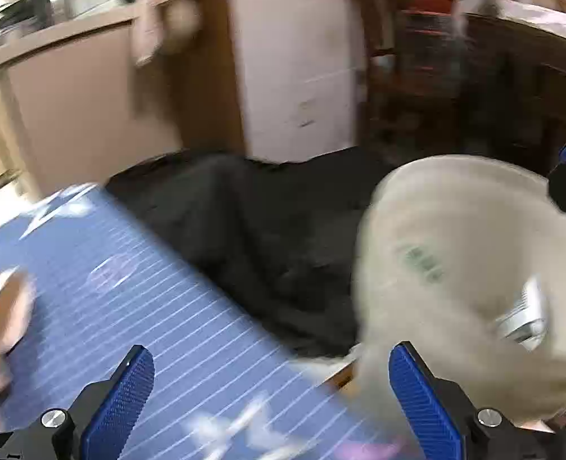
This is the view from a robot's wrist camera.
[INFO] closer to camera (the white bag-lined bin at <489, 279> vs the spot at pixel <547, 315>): the spot at pixel <547, 315>
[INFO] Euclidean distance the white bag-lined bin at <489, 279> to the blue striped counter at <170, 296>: 35.3 centimetres
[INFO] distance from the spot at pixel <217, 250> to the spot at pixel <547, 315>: 64.4 centimetres
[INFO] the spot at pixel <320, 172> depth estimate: 111.1 centimetres
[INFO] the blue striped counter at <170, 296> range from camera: 26.4 centimetres
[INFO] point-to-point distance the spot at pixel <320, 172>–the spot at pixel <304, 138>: 20.7 centimetres
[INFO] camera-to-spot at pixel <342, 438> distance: 17.0 centimetres
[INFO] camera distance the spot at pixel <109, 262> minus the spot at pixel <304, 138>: -94.4 centimetres
